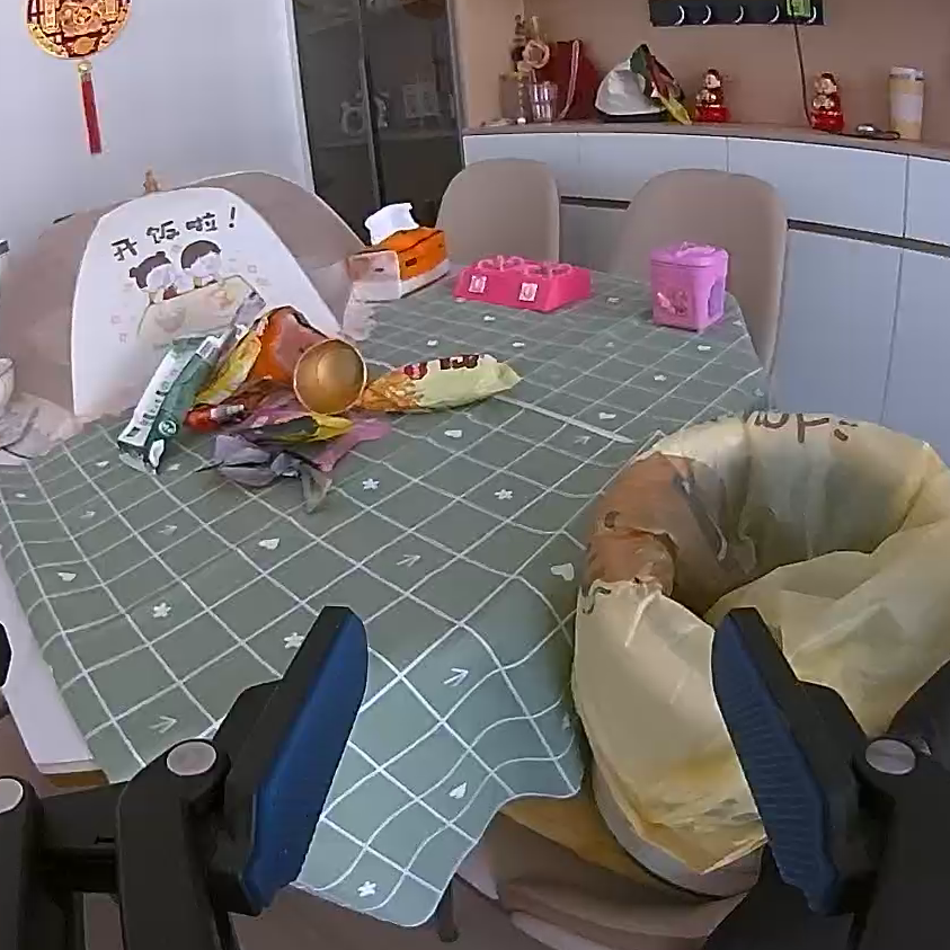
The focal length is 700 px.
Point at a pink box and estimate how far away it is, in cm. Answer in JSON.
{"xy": [495, 278], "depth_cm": 94.7}
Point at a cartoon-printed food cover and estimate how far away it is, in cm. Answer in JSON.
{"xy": [125, 278], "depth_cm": 73.7}
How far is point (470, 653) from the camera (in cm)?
39.1
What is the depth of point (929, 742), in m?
0.221
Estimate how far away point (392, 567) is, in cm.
45.2
